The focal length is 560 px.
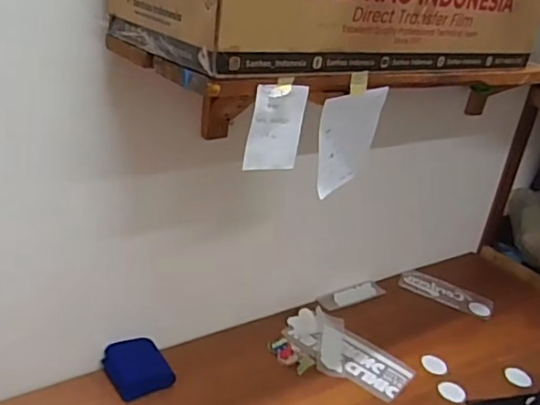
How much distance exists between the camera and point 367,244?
150.2 centimetres

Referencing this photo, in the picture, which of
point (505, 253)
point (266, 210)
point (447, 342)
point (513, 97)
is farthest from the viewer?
point (505, 253)

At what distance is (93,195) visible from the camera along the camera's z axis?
3.214 ft

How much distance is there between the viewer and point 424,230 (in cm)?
163.0

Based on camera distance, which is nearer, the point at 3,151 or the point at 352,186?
the point at 3,151

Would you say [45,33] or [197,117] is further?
[197,117]

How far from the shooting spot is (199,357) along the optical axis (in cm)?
116.8

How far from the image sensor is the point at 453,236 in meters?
1.711

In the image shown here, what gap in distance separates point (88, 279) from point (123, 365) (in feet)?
0.600

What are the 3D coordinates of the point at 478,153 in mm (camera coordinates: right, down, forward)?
(595, -140, 1626)

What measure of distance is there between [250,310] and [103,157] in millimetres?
522

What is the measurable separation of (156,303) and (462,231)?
3.387 ft

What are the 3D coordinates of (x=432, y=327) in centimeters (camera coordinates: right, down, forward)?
(40.4, 31.0, 141.1)

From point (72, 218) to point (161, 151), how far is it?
0.648 feet

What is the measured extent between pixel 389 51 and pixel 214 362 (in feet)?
2.394

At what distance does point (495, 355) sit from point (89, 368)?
92.9cm

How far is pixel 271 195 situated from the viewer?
1228mm

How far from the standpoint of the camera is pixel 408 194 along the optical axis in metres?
1.529

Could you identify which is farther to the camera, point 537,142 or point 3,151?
point 537,142

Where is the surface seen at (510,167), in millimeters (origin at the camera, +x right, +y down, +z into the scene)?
(727, -107, 1726)

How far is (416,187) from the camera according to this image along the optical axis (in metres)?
1.530

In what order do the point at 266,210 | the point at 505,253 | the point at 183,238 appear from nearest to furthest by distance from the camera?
the point at 183,238 → the point at 266,210 → the point at 505,253

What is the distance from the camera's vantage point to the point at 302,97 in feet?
2.249
